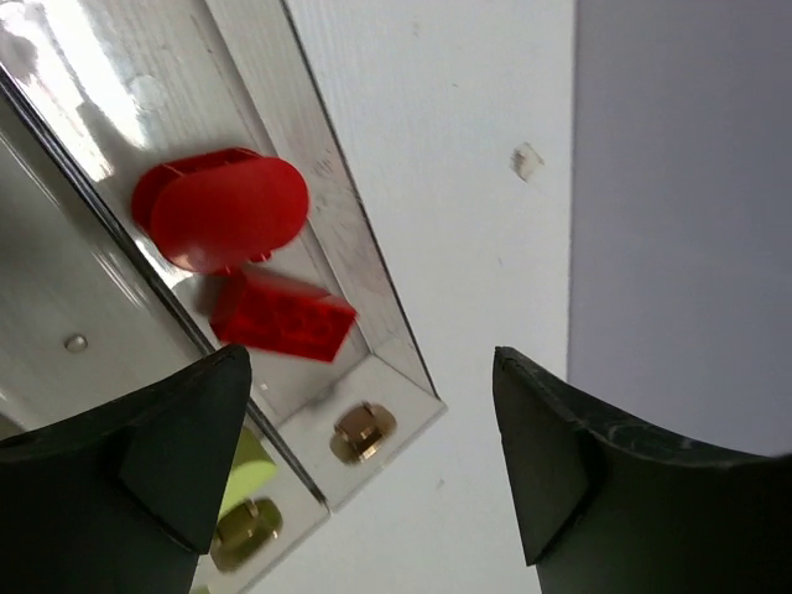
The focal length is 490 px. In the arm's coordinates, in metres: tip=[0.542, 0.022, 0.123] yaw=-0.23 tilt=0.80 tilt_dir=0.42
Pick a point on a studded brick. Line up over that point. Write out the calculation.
Studded brick: pixel (282, 316)
Going straight down, the gripper lands at: (258, 282)
Gap right in the image ≈ 0.011 m
Gap up in the image ≈ -0.020 m
Image right, in the arm's axes = (cos(yaw), sin(yaw)) = (cos(-0.23), sin(-0.23)) = (0.974, -0.228)
Image up, in the arm's axes = (-sin(yaw), cos(yaw)) = (0.228, 0.974)
Move = gap right × image right + gap up × image up = 0.011 × (0.974, -0.228) + (-0.020) × (0.228, 0.974) = (0.006, -0.022) m
Goal = tip + move = (0.542, 0.022) + (0.006, -0.022) = (0.548, 0.000) m
Length of the move = √(0.006² + (-0.022)²) = 0.023 m
Lined up before the move (within 0.02 m)? 0.023 ≥ 0.02, so no
